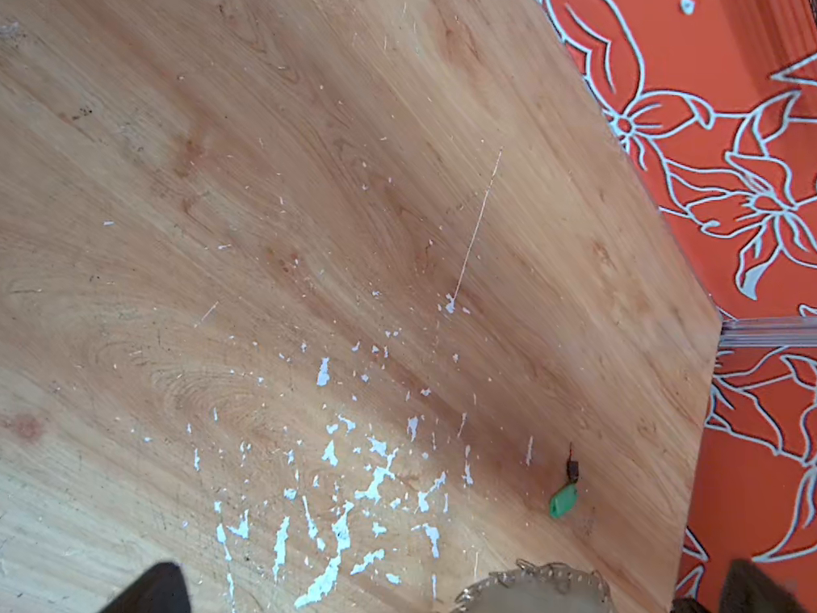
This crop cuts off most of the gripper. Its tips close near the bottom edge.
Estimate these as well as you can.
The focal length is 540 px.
<question>If the gripper moves 10 centimeters in the direction it points, is it still short of the paint flecks at 375,482, or not?</question>
<answer>Yep</answer>
<question>to reach the paint flecks at 375,482 do the jaws go right?</question>
<answer>Nope</answer>
